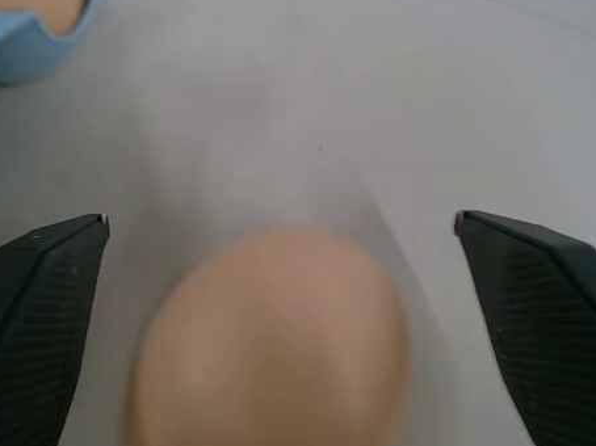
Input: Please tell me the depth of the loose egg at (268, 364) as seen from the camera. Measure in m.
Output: 0.081 m
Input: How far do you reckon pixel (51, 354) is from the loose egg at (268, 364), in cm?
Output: 3.2 cm
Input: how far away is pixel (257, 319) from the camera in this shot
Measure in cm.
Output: 8.4 cm
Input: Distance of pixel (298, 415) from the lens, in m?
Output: 0.077 m
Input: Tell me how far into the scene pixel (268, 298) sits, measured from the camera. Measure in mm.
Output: 85 mm
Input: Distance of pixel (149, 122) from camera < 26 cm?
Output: yes
